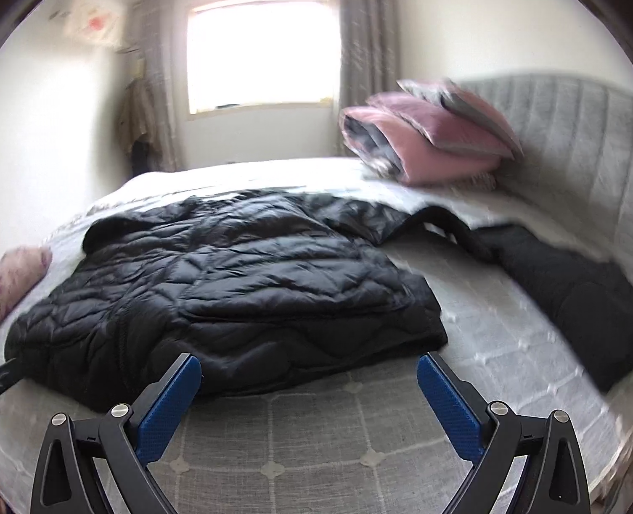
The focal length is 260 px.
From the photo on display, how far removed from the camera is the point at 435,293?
1.118 ft

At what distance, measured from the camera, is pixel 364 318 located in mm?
213

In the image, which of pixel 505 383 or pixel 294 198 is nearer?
pixel 505 383

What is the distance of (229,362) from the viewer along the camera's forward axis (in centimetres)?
16.7

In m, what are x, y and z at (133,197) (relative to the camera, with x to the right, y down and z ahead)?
(-0.799, -0.284, 0.920)

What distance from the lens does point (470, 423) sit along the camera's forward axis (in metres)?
0.058

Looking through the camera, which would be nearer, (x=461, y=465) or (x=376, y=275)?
(x=461, y=465)

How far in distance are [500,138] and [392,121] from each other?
0.463 metres

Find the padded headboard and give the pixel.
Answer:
(583, 153)

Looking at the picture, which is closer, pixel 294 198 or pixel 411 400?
pixel 411 400

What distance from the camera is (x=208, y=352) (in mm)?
171

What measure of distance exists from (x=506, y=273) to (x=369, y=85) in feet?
7.792

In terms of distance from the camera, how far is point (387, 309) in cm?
22.2

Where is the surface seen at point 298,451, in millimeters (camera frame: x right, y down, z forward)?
(-13, 148, 158)

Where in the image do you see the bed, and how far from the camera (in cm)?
(351, 438), 16.7 cm

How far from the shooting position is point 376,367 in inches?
9.14

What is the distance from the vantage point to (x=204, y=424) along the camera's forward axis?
0.172m

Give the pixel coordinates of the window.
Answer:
[263,56]

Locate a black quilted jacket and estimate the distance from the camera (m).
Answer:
[225, 287], 0.232 m

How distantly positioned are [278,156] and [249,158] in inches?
11.54

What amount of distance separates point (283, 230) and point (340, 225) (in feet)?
0.357
